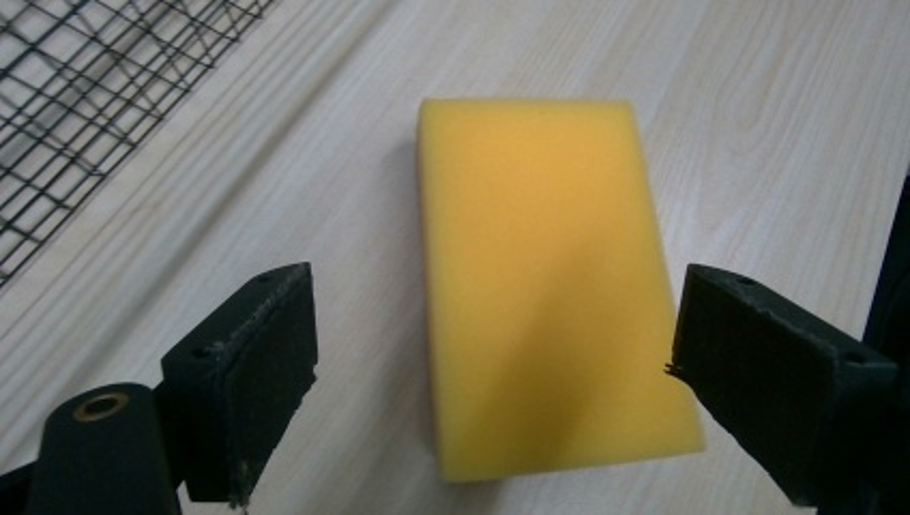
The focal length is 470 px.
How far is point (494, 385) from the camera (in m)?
0.122
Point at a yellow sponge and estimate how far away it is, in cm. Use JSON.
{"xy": [556, 398], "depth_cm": 12.3}
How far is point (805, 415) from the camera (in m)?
0.066
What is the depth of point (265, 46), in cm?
17.2
